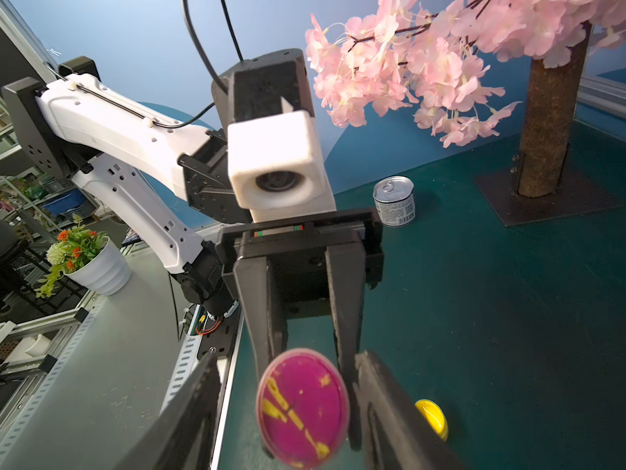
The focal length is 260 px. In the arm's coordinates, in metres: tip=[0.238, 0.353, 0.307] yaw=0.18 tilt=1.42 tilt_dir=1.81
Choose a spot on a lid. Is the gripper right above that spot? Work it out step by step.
Lid: pixel (302, 395)
Where the gripper would land: (285, 370)
Gap right in the picture ≈ 0.006 m
Gap up in the picture ≈ -0.008 m
Picture right, in the arm's axes = (cos(yaw), sin(yaw)) = (cos(0.18), sin(0.18)) = (0.984, 0.179)
Picture up, in the arm's axes = (-sin(yaw), cos(yaw)) = (-0.179, 0.984)
Move = gap right × picture right + gap up × picture up = 0.006 × (0.984, 0.179) + (-0.008) × (-0.179, 0.984) = (0.007, -0.007) m
Goal = tip + move = (0.238, 0.353) + (0.007, -0.007) = (0.245, 0.346) m
Length of the move = √(0.007² + (-0.007)²) = 0.010 m
Lined up (within 0.02 m)? 0.010 < 0.02, so yes
